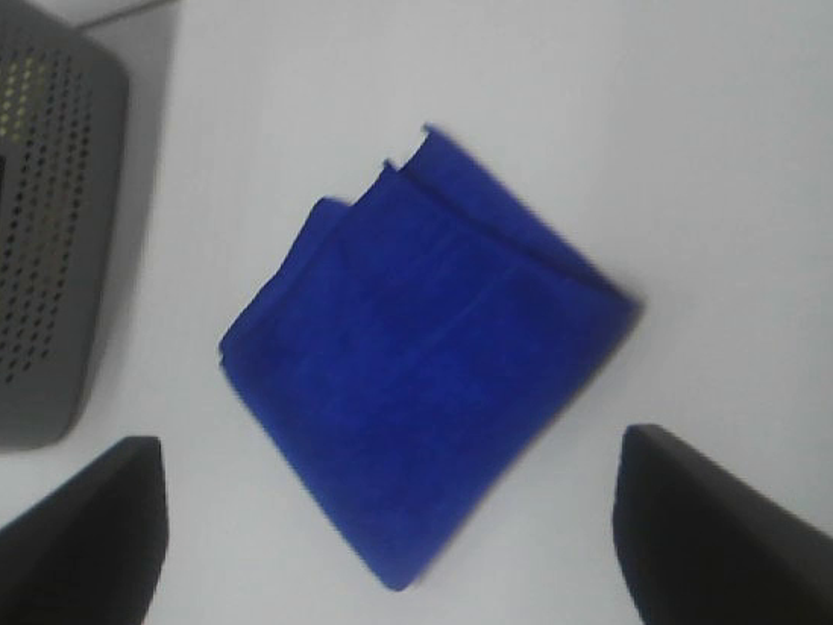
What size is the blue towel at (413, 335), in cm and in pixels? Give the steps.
Real size ~ 17.8 cm
Opposite edges: (296, 470), (524, 209)
Size in the image = sqrt((524 - 296)**2 + (470 - 209)**2) = 347 px
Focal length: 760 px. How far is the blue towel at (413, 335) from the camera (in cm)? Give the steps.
Distance from the camera = focal length * real size / size in the image = 760 * 17.8 / 347 = 39.0 cm
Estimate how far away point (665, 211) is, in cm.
35.5
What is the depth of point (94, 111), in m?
0.525
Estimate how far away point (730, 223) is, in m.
0.340
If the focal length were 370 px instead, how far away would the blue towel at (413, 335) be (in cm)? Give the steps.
Distance from the camera = focal length * real size / size in the image = 370 * 17.8 / 347 = 19.0 cm
